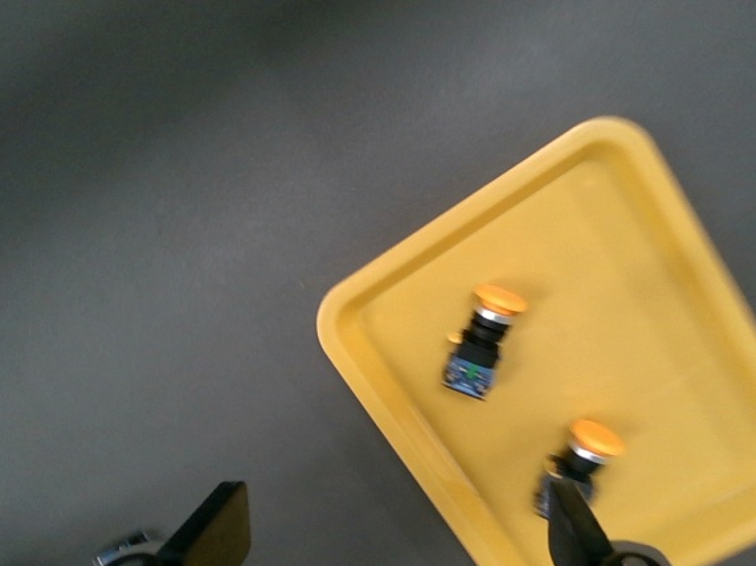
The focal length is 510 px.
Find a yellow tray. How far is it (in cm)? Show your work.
Pixel: (637, 337)
Opposite edges: (416, 478), (739, 294)
Size in the image = √((739 - 416)² + (478 - 294)²) = 372 px
Physical size ≈ 27.0 cm
Distance = focal length × physical size / size in the image = 510 × 27.0 / 372 = 37.0 cm
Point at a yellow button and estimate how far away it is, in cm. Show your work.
Pixel: (495, 298)
Opposite edges: (474, 290), (524, 310)
Size in the image = √((524 - 474)² + (310 - 290)²) = 54 px
Physical size ≈ 3.8 cm
Distance = focal length × physical size / size in the image = 510 × 3.8 / 54 = 35.9 cm
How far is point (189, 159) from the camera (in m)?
0.387
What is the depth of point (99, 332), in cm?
42.3
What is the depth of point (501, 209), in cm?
36.8
